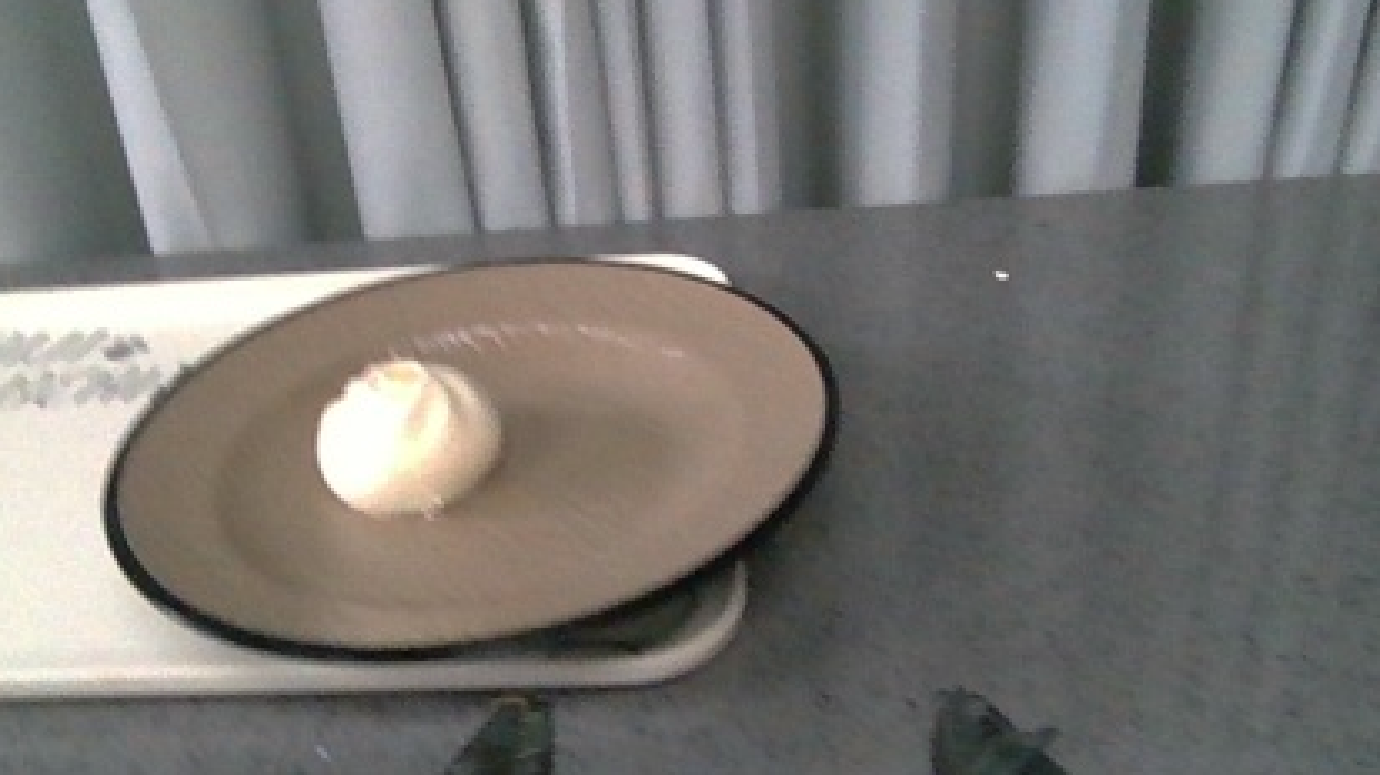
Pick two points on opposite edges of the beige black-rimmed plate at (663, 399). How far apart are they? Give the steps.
Actual size ~ 21.9 cm
Opposite edges: (107, 528), (831, 384)
Apparent size = sqrt((831 - 107)**2 + (528 - 384)**2) = 738 px
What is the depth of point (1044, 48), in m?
0.631
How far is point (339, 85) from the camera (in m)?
0.657
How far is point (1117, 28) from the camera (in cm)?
61.0
